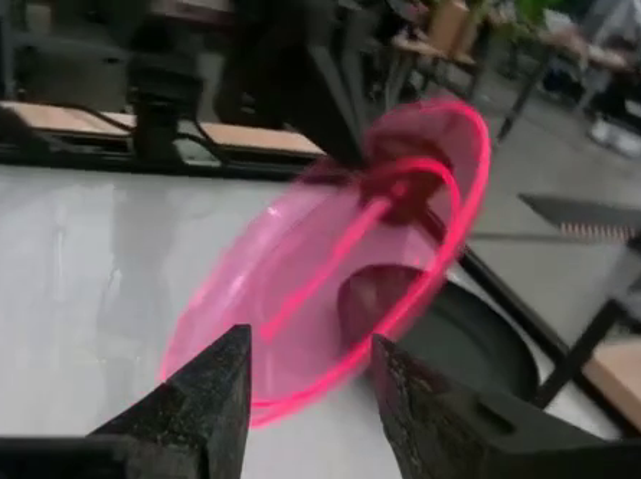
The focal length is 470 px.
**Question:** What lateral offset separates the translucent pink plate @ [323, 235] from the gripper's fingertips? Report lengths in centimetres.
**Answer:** Right 1.8 centimetres.

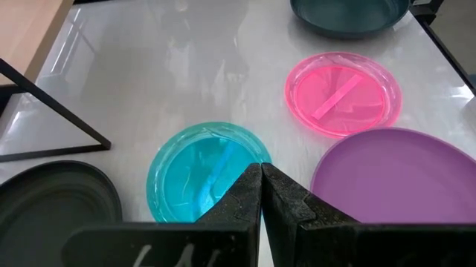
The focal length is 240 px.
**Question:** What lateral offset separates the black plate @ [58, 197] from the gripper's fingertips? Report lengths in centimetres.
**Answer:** Left 24.2 centimetres.

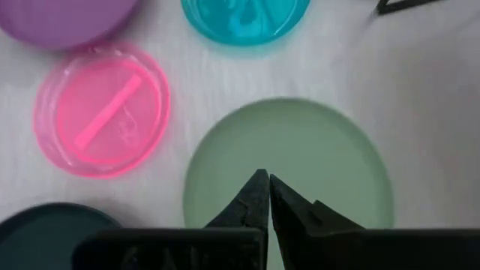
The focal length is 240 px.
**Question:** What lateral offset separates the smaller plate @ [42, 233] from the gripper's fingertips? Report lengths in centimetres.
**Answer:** Left 21.3 centimetres.

